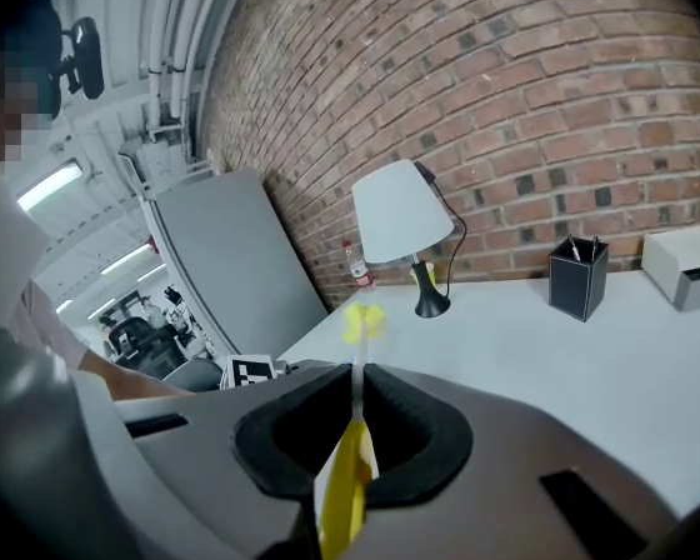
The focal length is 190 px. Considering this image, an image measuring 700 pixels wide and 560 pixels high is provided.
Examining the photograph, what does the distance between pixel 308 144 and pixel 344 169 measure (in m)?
0.206

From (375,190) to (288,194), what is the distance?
693 mm

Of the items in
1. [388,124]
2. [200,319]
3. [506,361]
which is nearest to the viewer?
[506,361]

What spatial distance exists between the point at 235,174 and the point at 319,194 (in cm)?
46.2

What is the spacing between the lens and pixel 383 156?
481 millimetres

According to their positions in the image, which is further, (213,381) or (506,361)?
(213,381)

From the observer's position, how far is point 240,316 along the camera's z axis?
779mm

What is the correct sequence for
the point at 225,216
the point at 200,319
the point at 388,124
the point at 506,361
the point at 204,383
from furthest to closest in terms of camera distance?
the point at 204,383
the point at 225,216
the point at 200,319
the point at 388,124
the point at 506,361

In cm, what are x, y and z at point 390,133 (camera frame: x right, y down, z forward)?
(10.8, -40.2, 42.7)

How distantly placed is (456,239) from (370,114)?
17.19 inches

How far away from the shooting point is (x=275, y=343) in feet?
2.873

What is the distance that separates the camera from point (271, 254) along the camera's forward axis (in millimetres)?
893

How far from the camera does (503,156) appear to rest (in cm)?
29.4

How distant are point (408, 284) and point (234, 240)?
770mm

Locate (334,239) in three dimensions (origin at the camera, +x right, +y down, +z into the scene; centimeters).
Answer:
(-7.0, -17.9, 81.9)

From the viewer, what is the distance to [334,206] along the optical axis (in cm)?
71.5

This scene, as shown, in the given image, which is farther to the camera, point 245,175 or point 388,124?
point 245,175

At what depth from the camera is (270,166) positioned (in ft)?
2.786

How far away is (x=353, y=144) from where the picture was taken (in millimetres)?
516

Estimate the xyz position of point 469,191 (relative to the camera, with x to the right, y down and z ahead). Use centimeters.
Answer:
(29.4, -21.7, 38.8)

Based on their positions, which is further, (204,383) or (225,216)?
(204,383)

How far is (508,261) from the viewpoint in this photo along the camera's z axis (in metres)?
0.404

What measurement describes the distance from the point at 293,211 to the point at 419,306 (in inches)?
30.42
